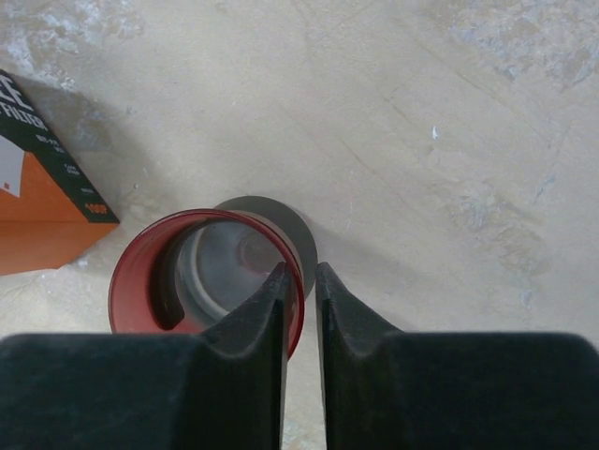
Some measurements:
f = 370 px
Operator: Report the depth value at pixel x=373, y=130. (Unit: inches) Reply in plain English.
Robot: Pixel x=373, y=130 has a depth from the camera of 10.3 in.
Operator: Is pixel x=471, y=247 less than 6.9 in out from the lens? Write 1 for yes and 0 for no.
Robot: 0
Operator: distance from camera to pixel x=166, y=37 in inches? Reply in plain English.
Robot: Pixel x=166, y=37 is at a depth of 10.1 in.
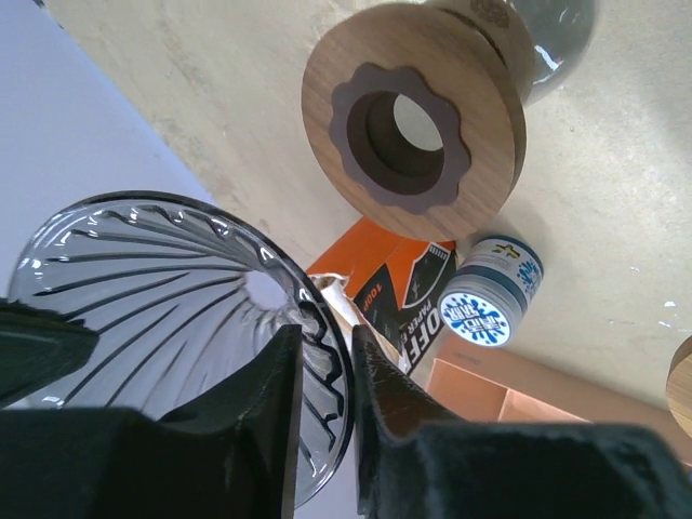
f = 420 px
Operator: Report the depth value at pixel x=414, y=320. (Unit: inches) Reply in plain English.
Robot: Pixel x=414, y=320 has a depth from the camera of 14.7 in.
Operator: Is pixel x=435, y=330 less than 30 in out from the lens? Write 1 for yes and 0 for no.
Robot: 1
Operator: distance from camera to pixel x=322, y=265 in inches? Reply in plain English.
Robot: Pixel x=322, y=265 is at a depth of 12.8 in.
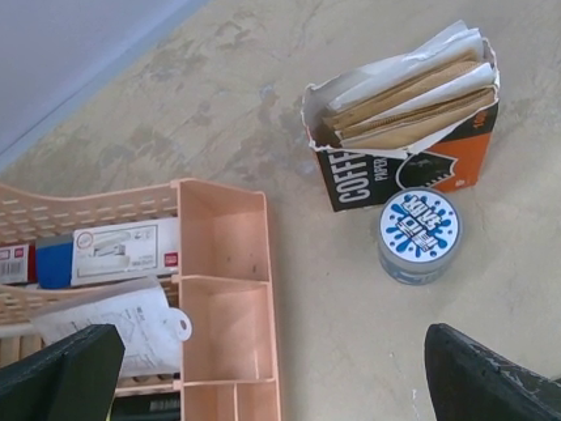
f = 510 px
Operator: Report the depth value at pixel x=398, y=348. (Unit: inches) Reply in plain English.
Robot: Pixel x=398, y=348 has a depth from the camera of 16.8 in.
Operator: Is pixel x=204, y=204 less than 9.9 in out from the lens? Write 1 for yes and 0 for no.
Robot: 0
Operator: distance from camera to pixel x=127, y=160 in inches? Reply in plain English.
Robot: Pixel x=127, y=160 is at a depth of 21.5 in.
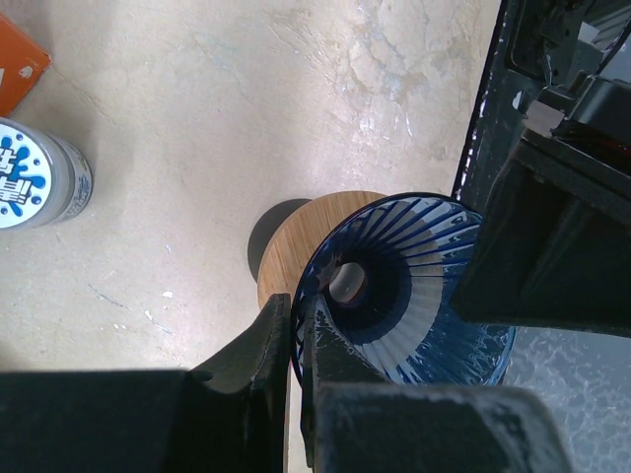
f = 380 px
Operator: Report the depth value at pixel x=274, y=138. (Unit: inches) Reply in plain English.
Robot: Pixel x=274, y=138 has a depth from the camera of 12.5 in.
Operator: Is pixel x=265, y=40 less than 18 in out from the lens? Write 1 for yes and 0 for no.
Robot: 1
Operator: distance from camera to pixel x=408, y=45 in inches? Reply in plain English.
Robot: Pixel x=408, y=45 is at a depth of 13.4 in.
